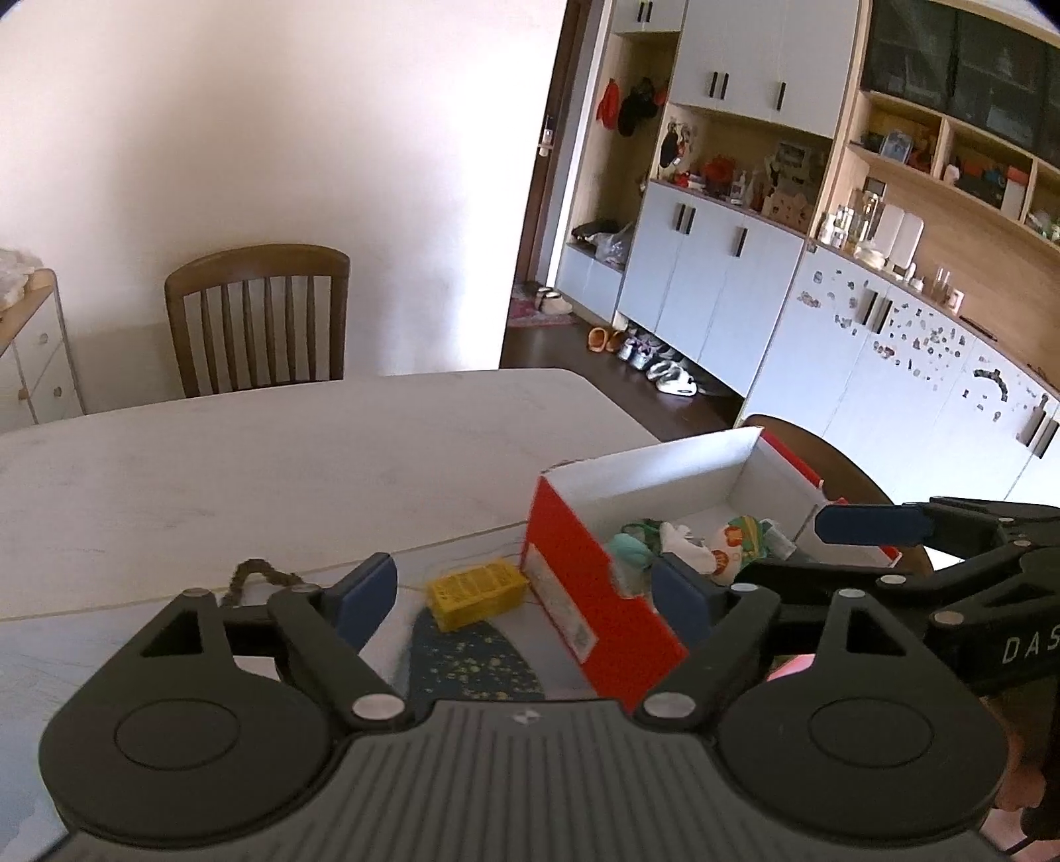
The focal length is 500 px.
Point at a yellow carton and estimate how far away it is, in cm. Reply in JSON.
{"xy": [465, 597], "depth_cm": 35.2}
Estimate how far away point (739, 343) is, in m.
2.08
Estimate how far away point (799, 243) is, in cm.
169.7
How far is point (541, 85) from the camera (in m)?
1.08
